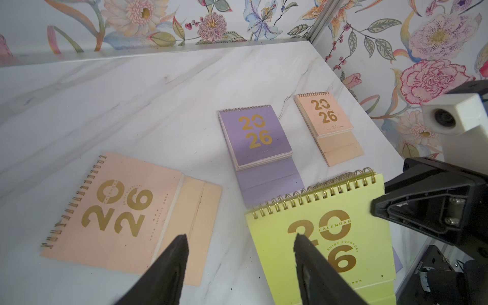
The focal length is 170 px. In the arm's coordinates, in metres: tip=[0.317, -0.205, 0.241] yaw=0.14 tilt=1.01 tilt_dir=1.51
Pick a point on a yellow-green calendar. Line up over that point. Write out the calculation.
Yellow-green calendar: at (326, 213)
Going straight down, the gripper lands at: (201, 248)
Gap right in the picture ≈ 0.108 m
Gap up in the picture ≈ 0.029 m
Picture right, in the arm's axes = (cos(yaw), sin(yaw)) = (cos(0.14), sin(0.14)) = (0.990, 0.140)
Picture up, in the arm's axes = (-sin(yaw), cos(yaw)) = (-0.140, 0.990)
Move = gap right × picture right + gap up × picture up = 0.108 × (0.990, 0.140) + 0.029 × (-0.140, 0.990) = (0.103, 0.044) m
New position = tip + move = (0.317, -0.205) + (0.103, 0.044) = (0.420, -0.161) m
Length of the move = √(0.103² + 0.044²) = 0.112 m
Lined up to begin with (within 0.02 m)? 0.112 ≥ 0.02, so no
